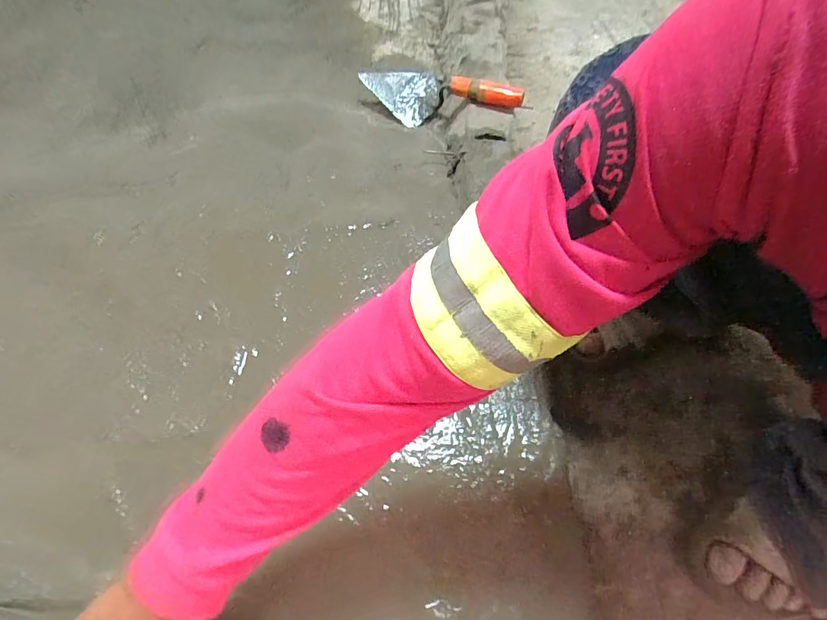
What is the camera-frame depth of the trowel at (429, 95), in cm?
81.0
